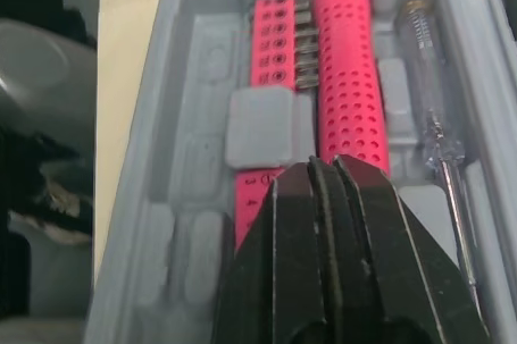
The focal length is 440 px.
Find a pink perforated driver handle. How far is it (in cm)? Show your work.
Pixel: (351, 126)
Endpoints: (319, 80), (377, 78)
Span in the image = sqrt((377 - 319)^2 + (80 - 78)^2) = 58 px
Physical span: about 2.0 cm
Depth = focal length * physical span / span in the image = 440 * 2.0 / 58 = 15.2 cm
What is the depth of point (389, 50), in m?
0.171
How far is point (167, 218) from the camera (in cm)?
13.6
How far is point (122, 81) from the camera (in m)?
0.185
